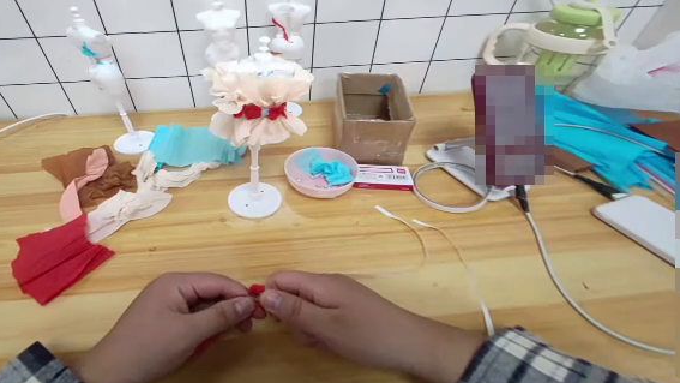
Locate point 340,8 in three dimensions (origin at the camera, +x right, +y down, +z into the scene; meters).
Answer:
(0.013, -0.405, 0.577)

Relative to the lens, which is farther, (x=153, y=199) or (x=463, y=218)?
(x=463, y=218)

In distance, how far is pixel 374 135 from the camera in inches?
18.50

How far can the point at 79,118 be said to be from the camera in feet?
1.79

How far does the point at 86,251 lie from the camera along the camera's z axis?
36.9 centimetres

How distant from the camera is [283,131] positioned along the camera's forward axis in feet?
1.11

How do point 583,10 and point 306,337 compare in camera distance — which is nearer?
point 306,337

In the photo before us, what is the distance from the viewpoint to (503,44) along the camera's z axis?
63.1cm

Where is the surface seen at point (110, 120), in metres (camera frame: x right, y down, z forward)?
(-0.381, -0.142, 0.558)

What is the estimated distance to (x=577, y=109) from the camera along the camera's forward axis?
23.34 inches

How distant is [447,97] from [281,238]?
0.47m

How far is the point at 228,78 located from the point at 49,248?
0.945 ft

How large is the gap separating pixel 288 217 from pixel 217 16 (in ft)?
1.08

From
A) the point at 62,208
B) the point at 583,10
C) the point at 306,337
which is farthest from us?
the point at 583,10

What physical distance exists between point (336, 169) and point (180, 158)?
208mm

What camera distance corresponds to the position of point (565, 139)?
22.56 inches

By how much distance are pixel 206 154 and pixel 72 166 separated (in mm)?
173

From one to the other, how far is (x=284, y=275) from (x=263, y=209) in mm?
135

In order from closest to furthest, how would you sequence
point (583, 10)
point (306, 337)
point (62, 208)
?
point (306, 337)
point (62, 208)
point (583, 10)

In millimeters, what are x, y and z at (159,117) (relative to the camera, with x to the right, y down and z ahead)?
(-298, -151, 572)

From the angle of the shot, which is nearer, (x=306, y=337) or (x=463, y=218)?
(x=306, y=337)

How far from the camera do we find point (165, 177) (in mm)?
457

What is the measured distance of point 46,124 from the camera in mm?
520
